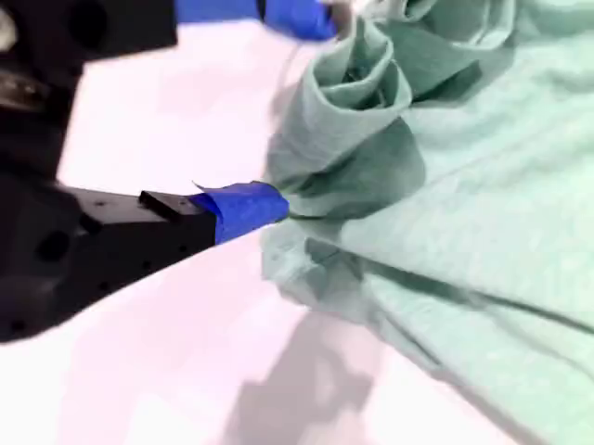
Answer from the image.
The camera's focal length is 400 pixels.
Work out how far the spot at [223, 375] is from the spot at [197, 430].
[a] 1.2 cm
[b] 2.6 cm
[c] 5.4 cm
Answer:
[b] 2.6 cm
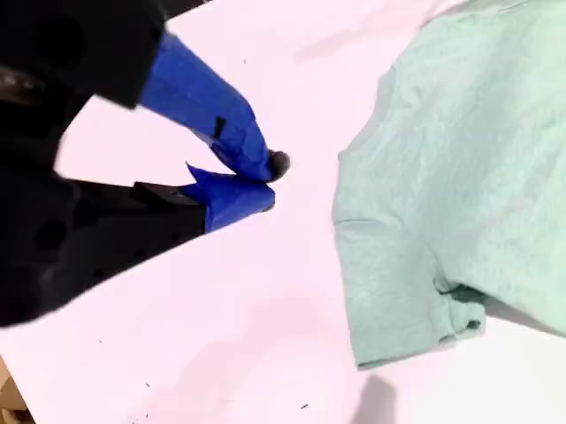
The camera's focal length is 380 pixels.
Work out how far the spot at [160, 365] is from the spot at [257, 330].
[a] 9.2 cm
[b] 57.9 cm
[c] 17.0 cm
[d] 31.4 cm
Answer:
[a] 9.2 cm
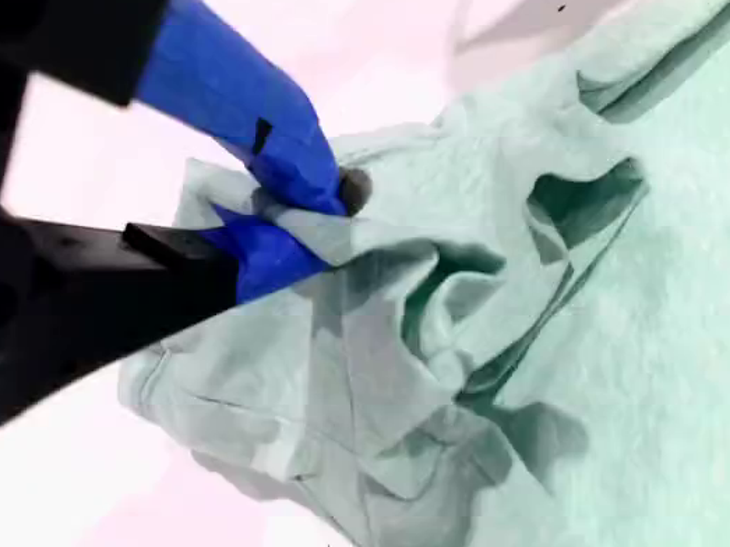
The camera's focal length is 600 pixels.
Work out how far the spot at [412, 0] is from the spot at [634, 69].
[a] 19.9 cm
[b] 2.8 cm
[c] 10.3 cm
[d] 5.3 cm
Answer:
[c] 10.3 cm
